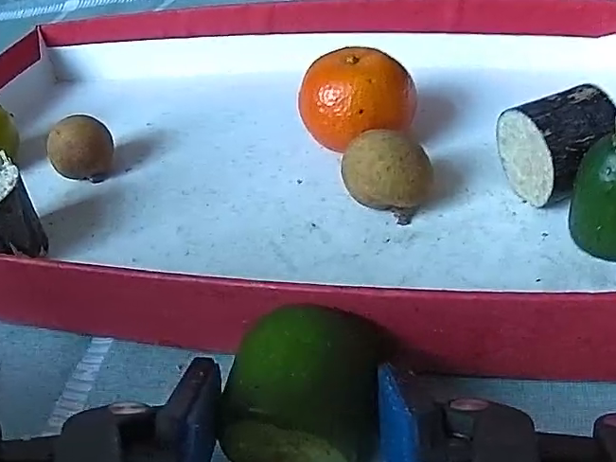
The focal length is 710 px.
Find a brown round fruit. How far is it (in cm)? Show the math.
Pixel: (385, 169)
Opposite edges: (345, 150), (430, 192)
Span in the image = sqrt((430 - 345)**2 + (192 - 150)**2) = 95 px
True span ~ 3.0 cm
Distance from the camera = focal length * true span / span in the image = 710 * 3.0 / 95 = 22.4 cm
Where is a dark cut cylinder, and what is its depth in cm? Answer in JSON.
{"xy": [548, 135], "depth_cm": 20.7}
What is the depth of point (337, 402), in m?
0.148
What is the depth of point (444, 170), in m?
0.251
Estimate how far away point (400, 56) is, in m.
0.316
